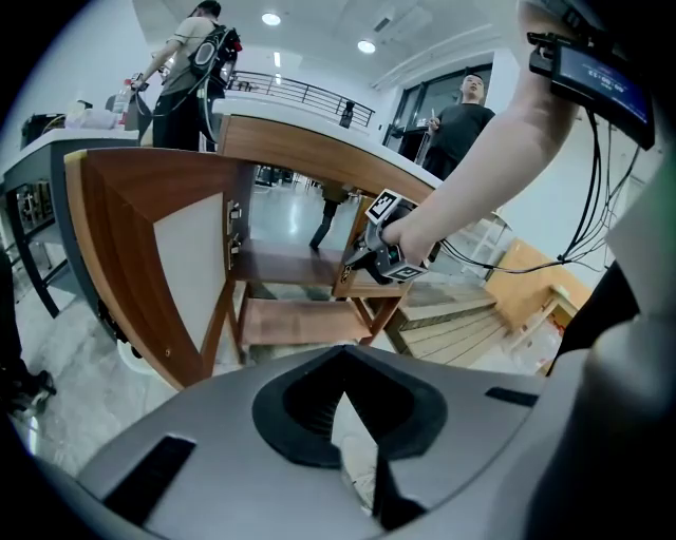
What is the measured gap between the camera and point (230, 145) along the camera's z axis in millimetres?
193

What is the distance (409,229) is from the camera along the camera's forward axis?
228mm

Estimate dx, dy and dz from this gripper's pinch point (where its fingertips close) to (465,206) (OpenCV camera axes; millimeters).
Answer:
(148, -133, 53)

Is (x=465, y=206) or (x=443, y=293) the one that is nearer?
(x=465, y=206)

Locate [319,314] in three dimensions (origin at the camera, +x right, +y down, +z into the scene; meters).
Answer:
(-0.095, 0.206, 0.703)

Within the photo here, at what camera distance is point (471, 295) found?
4.285 ft

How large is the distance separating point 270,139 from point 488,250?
246.2cm

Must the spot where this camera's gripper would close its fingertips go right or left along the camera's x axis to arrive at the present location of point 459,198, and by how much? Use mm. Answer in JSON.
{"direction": "right", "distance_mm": 141}

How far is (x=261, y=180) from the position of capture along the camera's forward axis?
251.3cm

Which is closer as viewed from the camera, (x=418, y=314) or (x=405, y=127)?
(x=418, y=314)

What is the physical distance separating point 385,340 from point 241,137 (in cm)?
98.6

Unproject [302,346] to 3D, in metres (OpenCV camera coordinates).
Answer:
(-0.173, 0.353, 0.677)

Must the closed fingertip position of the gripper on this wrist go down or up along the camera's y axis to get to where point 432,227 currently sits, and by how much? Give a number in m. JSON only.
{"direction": "up", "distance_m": 0.112}

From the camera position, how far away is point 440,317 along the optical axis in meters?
0.906

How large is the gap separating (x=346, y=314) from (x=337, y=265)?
12.18 inches

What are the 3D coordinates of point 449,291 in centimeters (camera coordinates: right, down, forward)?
(92.5, 19.0, 120.1)

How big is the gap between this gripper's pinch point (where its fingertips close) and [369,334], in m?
0.641

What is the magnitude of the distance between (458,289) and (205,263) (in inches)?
69.22

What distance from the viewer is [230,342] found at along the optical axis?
1.425 feet

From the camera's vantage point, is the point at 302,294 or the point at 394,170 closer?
the point at 394,170

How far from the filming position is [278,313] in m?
0.636

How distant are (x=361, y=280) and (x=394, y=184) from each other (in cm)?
26.3

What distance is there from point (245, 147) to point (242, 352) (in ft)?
2.286

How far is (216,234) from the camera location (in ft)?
0.690

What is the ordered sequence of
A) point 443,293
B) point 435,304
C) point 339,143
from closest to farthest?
point 339,143 → point 435,304 → point 443,293

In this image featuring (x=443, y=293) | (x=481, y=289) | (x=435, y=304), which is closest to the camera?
(x=435, y=304)

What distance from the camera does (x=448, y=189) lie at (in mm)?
171
